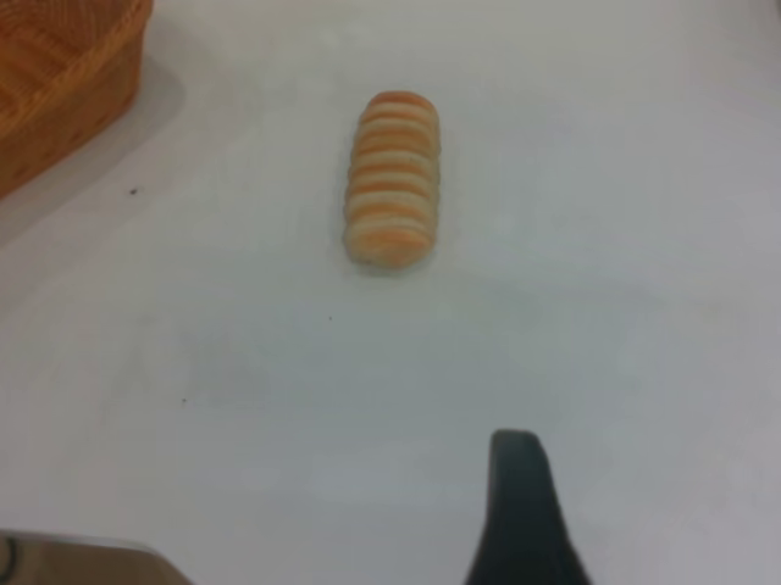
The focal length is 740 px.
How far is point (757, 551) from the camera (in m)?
0.41
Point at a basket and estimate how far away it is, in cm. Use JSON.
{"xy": [68, 51], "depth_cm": 57.7}
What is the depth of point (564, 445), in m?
0.44
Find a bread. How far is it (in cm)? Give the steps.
Pixel: (392, 198)
Endpoints: (349, 177), (439, 182)
Apparent span = √((439 - 349)² + (182 - 177)²) = 90 px
True span ≈ 6.1 cm
Distance = focal length · true span / apparent span = 740 · 6.1 / 90 = 50.2 cm
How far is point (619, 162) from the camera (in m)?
0.56
